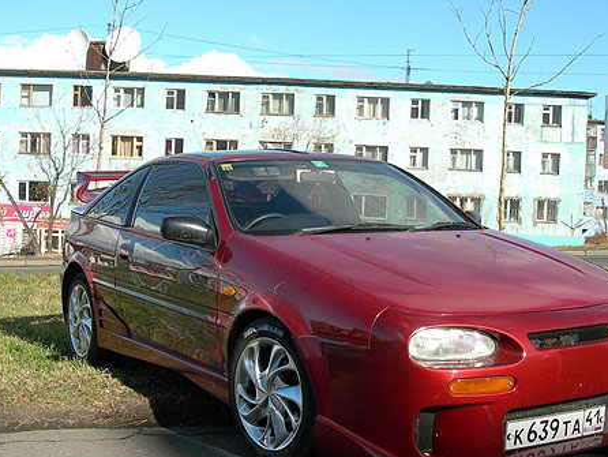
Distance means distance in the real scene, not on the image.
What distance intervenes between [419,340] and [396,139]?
49113mm

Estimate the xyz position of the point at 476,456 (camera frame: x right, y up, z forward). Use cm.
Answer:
(67, -89, 328)

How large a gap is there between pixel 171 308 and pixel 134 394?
0.74 m

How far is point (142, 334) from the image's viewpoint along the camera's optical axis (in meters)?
5.11

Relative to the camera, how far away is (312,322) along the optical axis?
3.58 meters

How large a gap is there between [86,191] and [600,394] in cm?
483

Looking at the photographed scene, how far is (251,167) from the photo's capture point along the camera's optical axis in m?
4.95

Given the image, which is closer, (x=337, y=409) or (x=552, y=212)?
(x=337, y=409)

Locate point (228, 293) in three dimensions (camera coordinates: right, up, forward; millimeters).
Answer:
(-365, -317, 4159)

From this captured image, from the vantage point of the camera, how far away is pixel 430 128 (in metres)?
51.5

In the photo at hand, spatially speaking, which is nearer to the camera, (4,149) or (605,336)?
(605,336)

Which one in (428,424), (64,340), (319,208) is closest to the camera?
(428,424)

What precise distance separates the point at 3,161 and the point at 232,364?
166ft

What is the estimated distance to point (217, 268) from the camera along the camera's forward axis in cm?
429

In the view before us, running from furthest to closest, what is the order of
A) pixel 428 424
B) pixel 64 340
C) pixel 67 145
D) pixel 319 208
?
pixel 67 145, pixel 64 340, pixel 319 208, pixel 428 424

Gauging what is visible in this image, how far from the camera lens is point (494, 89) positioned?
5097 cm

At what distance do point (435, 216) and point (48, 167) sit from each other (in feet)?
159

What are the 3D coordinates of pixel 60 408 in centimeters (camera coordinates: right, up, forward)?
(-137, -101, 488)

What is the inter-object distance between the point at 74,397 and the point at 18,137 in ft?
162

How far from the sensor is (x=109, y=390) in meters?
5.22

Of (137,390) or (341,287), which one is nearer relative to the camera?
(341,287)

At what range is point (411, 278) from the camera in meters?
3.61

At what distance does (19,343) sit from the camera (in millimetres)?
6618
